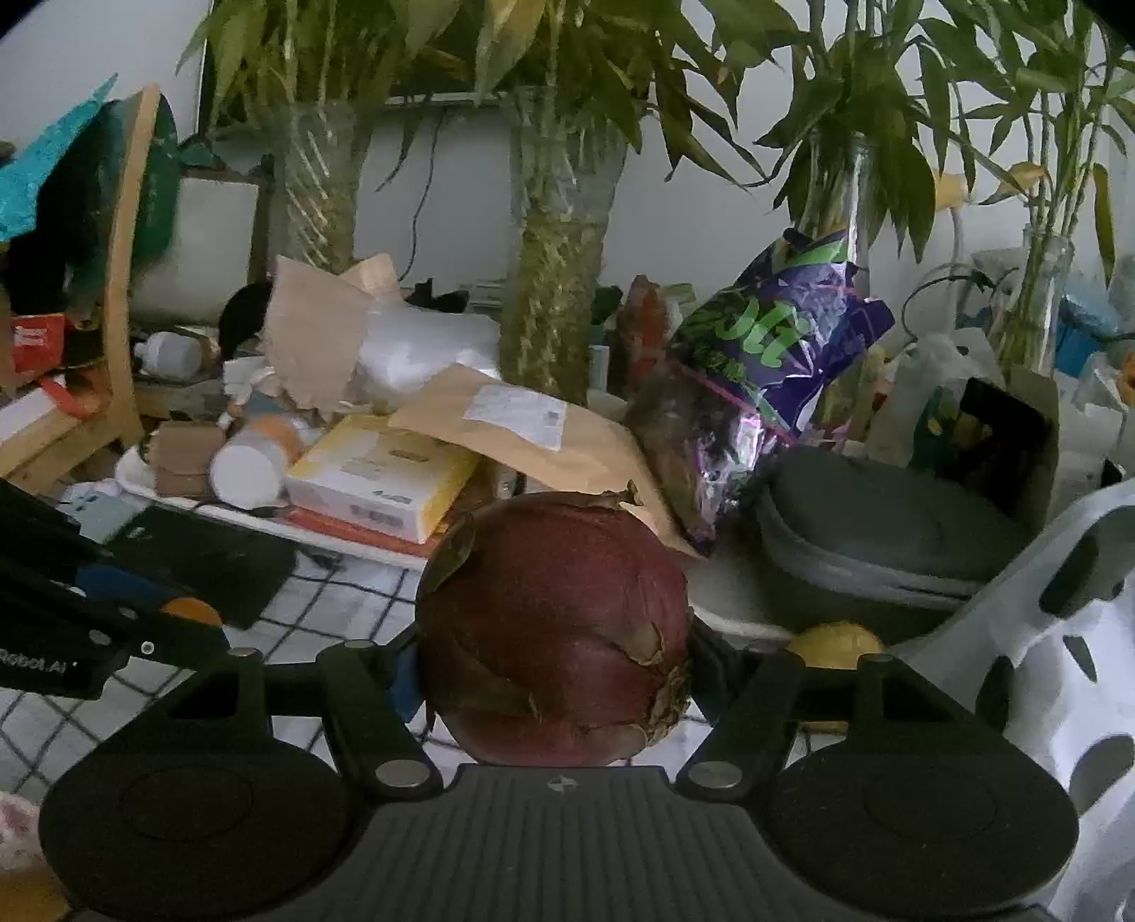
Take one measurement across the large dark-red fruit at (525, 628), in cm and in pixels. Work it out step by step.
Physical size ≈ 5.7 cm
Edge pixels: (415, 626), (688, 632)
Size in pixels = √((688 - 415)² + (632 - 626)²) = 273 px
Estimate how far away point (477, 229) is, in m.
0.86
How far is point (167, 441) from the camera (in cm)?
29.9
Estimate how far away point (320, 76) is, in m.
0.34
